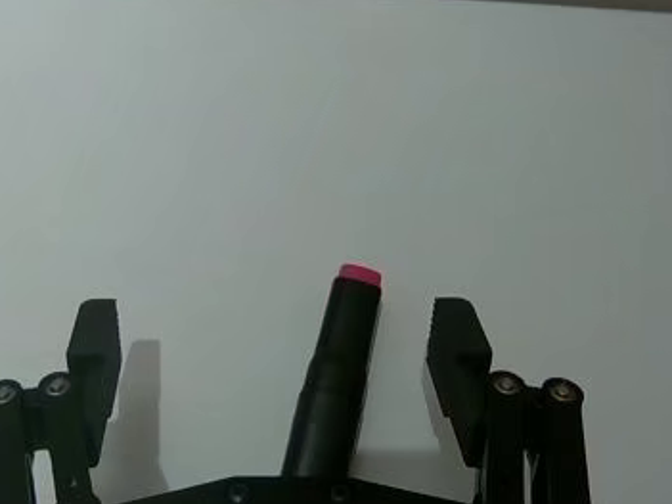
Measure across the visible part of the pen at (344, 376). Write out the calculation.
Actual span: about 1.5 cm
Edge pixels: (308, 368), (366, 381)
Span in pixels = sqrt((366 - 308)^2 + (381 - 368)^2) = 59 px
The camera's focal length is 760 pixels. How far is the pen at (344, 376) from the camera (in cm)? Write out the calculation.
Depth = focal length * actual span / span in pixels = 760 * 1.5 / 59 = 19.3 cm
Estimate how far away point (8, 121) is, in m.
0.26
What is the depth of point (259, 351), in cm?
20.9
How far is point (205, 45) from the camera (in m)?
0.28
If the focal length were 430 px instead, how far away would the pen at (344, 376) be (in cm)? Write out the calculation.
Depth = focal length * actual span / span in pixels = 430 * 1.5 / 59 = 10.9 cm
